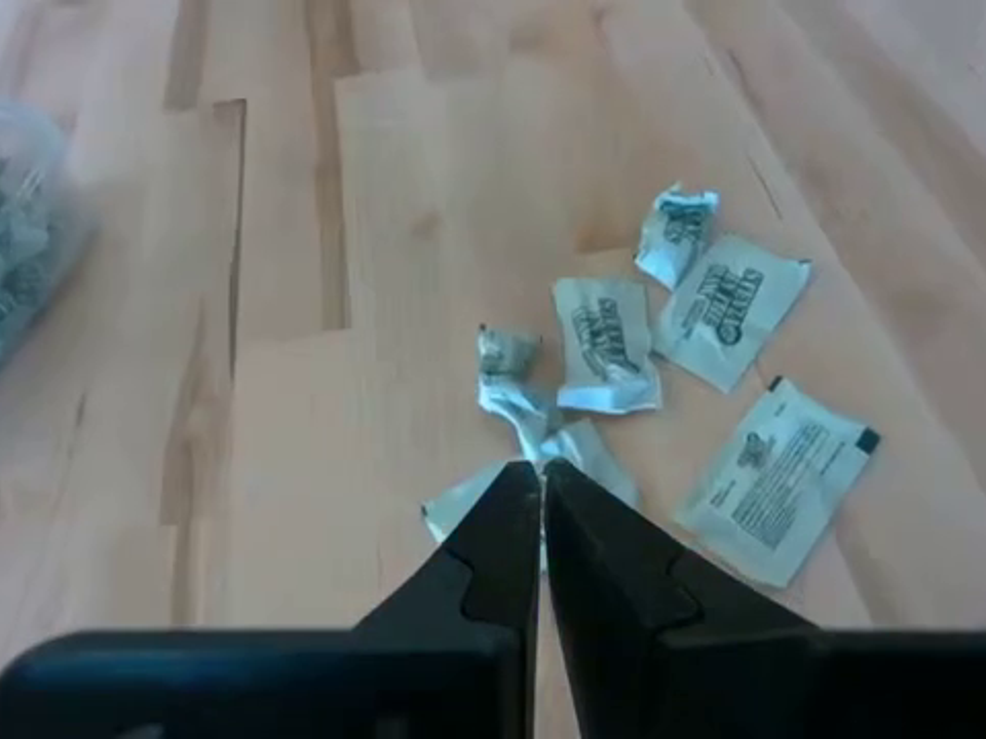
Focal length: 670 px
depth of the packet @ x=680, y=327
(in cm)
Roughly 22.5 cm
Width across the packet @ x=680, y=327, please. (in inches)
Roughly 1.4 in
